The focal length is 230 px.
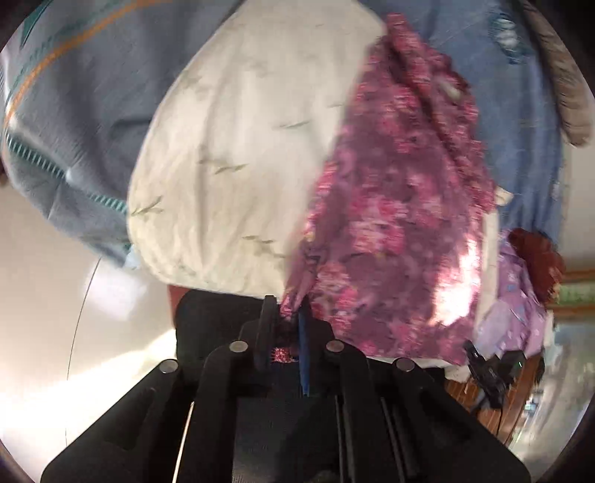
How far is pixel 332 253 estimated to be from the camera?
0.490ft

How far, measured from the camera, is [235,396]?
58 millimetres

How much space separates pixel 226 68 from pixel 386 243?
17.5 cm

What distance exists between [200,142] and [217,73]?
5.5cm

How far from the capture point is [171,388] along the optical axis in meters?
0.05

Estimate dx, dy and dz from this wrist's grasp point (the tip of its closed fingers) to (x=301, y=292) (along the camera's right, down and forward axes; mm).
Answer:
(7, -9, -15)

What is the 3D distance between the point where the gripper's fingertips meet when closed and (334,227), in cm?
5.6

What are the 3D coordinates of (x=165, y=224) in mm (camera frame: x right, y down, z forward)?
(-76, -11, 127)

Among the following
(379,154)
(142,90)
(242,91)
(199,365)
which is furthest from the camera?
(379,154)

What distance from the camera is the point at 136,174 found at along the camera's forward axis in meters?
0.11

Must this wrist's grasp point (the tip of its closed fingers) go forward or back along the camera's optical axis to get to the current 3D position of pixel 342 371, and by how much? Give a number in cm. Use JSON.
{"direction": "back", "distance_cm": 6.7}

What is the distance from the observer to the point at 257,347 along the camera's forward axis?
75 millimetres

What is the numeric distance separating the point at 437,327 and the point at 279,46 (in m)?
0.34

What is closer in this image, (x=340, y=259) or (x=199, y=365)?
(x=199, y=365)

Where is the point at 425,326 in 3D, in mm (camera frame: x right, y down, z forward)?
(153, 93, 208)

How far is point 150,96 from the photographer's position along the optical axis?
3.86 inches

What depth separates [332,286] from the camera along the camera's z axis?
150 mm

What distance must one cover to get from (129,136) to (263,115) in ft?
0.28

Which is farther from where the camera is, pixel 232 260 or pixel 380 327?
pixel 380 327

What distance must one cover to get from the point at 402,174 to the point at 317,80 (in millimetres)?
108

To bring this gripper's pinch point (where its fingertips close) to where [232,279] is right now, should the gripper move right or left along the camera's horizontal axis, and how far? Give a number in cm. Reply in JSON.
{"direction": "left", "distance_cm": 3.6}

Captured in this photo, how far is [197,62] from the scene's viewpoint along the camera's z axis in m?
0.11

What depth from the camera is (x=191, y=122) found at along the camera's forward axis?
112 mm

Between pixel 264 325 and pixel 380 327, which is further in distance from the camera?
pixel 380 327

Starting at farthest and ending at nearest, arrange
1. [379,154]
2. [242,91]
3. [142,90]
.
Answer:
[379,154]
[242,91]
[142,90]

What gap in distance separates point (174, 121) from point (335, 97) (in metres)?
0.12

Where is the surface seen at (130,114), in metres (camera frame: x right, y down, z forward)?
(-0.093, -0.075, 0.095)
